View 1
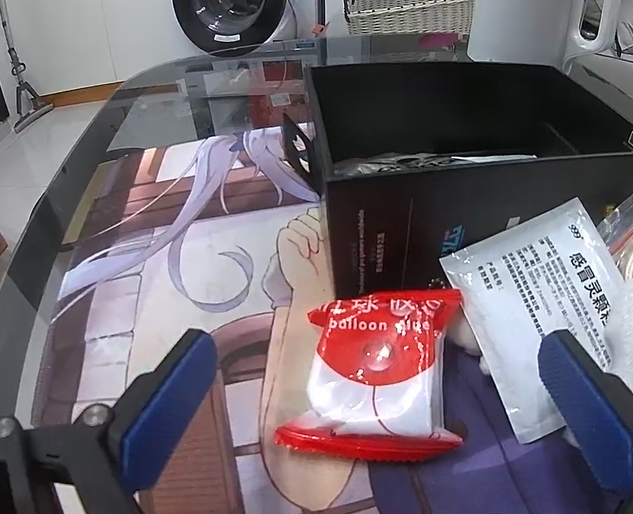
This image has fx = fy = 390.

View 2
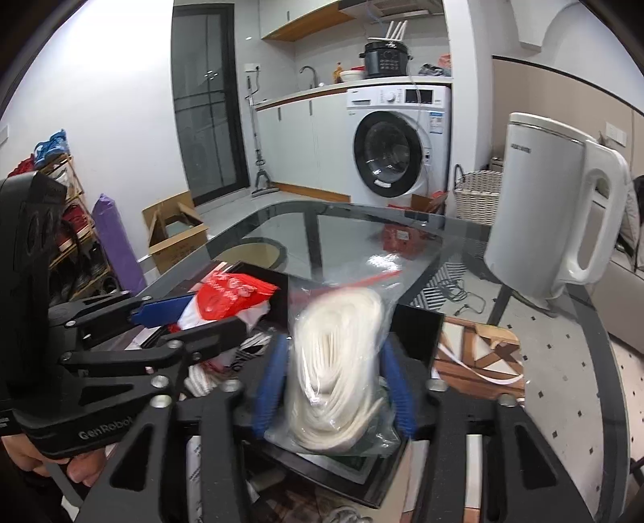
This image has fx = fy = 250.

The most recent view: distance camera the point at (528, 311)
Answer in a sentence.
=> The camera is separated from the point at (528, 311) by 77.5 cm.
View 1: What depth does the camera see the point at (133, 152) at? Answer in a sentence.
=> In camera coordinates, the point at (133, 152) has a depth of 30.1 cm.
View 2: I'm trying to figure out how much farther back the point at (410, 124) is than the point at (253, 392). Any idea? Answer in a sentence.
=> Seen from the camera, the point at (410, 124) lies further off than the point at (253, 392) by about 87.8 cm.
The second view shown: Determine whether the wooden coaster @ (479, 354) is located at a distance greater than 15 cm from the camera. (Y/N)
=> Y
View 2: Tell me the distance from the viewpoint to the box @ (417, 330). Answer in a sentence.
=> The estimated depth of the box @ (417, 330) from the camera is 15.6 cm.
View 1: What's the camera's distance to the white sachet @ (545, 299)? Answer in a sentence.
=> Looking through the camera, the white sachet @ (545, 299) is about 13.4 cm away.
